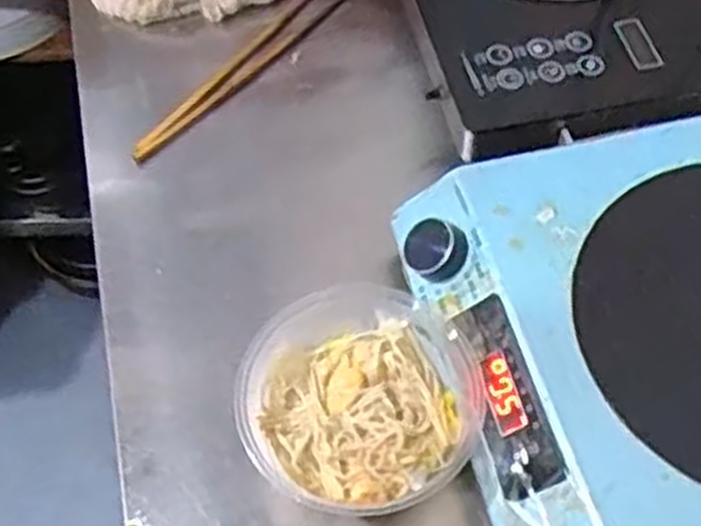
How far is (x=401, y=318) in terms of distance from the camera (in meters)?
0.573

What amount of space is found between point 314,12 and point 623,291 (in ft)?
1.305

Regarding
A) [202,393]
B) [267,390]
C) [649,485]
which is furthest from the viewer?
[202,393]

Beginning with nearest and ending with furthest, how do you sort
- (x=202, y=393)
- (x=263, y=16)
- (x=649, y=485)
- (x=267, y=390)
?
(x=649, y=485) < (x=267, y=390) < (x=202, y=393) < (x=263, y=16)

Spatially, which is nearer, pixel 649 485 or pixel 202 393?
pixel 649 485

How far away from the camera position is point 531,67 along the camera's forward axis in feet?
2.249

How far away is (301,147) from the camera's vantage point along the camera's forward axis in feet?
2.442

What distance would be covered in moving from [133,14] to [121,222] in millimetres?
221

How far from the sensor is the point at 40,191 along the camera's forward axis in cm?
142.8

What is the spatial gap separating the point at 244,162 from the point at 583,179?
28.1cm

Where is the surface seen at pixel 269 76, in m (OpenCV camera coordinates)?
(-0.069, -0.161, 0.775)

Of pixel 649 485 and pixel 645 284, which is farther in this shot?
pixel 645 284

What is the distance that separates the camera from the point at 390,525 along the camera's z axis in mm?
562

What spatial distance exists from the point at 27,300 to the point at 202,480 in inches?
42.11

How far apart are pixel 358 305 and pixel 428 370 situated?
0.063m

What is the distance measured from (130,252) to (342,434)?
0.238 metres

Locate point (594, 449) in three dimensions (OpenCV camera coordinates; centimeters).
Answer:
(14.2, 10.9, 50.9)

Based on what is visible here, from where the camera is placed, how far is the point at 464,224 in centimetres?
60.2

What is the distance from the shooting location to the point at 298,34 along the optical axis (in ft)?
2.593

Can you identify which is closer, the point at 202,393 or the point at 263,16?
the point at 202,393

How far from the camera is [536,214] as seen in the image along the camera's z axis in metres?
0.601

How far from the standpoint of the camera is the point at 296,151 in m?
0.745

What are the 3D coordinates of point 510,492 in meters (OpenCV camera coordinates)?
(0.096, 0.138, 0.526)
